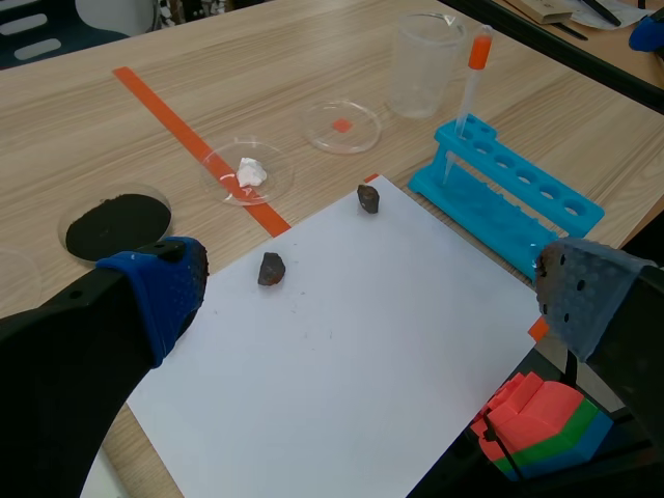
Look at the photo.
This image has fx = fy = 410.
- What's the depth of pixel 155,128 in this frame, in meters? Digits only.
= 0.430
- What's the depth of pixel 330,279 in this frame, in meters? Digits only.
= 0.337
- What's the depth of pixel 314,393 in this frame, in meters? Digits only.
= 0.279
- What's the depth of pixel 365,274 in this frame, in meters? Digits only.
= 0.344
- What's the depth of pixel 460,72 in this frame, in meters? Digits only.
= 0.568
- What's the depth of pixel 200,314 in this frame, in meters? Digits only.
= 0.305
